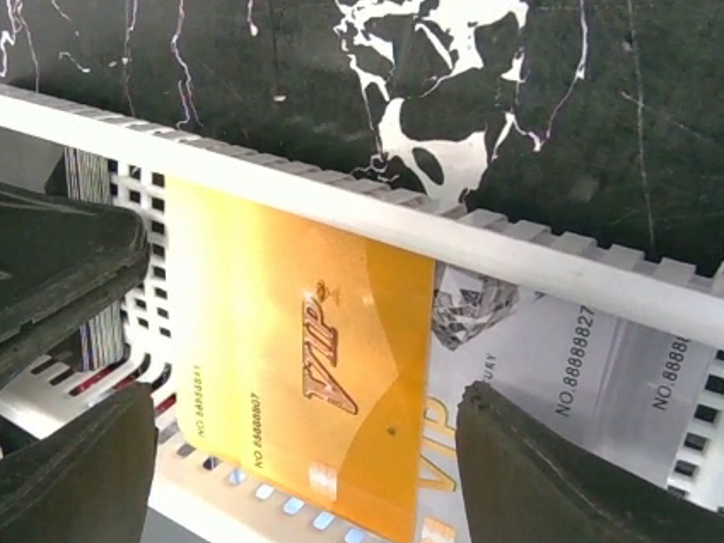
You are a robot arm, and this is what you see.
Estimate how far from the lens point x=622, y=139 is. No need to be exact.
approx. 15 cm

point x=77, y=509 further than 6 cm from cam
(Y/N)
Y

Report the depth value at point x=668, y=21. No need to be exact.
approx. 14 cm

